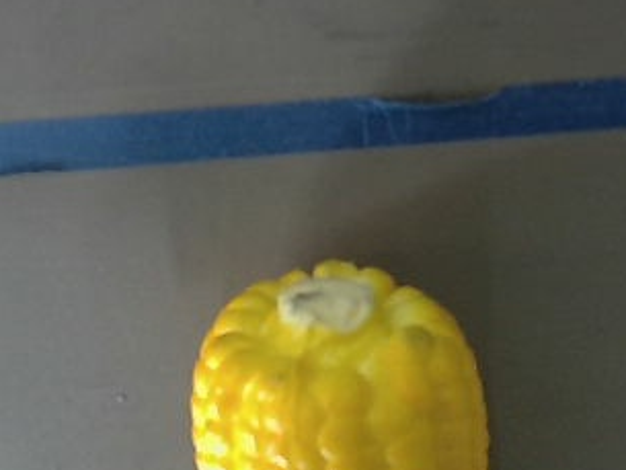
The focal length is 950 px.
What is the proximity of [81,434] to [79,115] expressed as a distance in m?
0.068

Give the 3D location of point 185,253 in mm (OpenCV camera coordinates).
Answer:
(-24, 4, 180)

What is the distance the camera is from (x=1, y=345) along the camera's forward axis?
0.186 metres

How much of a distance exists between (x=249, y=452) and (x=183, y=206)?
5.0 centimetres

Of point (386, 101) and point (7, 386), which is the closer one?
point (386, 101)

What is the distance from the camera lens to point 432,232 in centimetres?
18.0

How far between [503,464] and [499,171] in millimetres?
67

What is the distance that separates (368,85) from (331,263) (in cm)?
3.3

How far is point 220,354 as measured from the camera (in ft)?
0.511

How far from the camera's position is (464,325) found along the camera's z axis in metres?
0.189

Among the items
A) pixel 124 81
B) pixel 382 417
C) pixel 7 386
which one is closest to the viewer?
pixel 382 417

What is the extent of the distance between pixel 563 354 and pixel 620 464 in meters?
0.032

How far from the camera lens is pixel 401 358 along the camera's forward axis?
150 mm

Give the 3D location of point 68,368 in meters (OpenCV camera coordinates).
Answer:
(-0.048, 0.026, 0.189)

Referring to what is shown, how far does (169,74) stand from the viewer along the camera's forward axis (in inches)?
6.55

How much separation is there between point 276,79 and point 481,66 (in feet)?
0.119

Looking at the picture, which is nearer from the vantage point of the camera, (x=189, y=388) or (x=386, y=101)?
(x=386, y=101)

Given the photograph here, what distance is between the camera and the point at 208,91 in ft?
0.551

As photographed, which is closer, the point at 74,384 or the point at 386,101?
the point at 386,101

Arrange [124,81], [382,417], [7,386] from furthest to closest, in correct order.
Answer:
[7,386]
[124,81]
[382,417]

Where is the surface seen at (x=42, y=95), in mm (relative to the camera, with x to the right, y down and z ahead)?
(-47, -24, 167)

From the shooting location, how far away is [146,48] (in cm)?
16.4

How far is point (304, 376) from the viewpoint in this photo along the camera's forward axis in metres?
0.148
